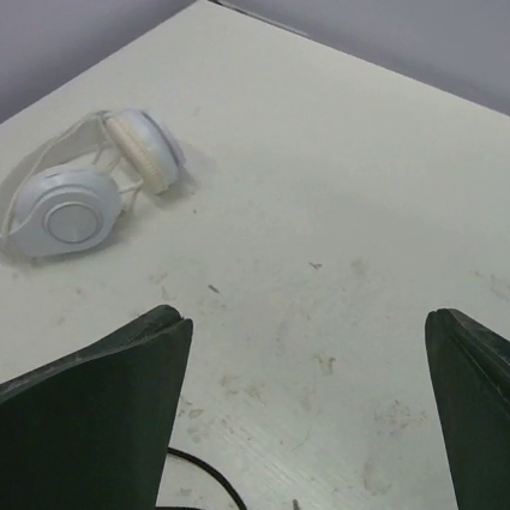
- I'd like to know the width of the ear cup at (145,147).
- About 1.6 in
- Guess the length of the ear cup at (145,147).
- About 3.2 in
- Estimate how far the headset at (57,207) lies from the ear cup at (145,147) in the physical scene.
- About 3.8 in
